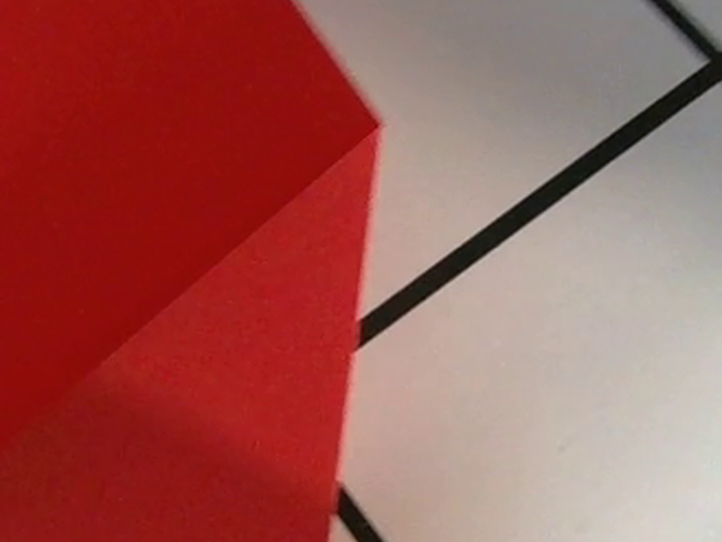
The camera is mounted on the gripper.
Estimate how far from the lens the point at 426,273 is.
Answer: 151 millimetres
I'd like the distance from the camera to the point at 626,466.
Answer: 142 millimetres
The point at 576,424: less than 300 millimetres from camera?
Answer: yes
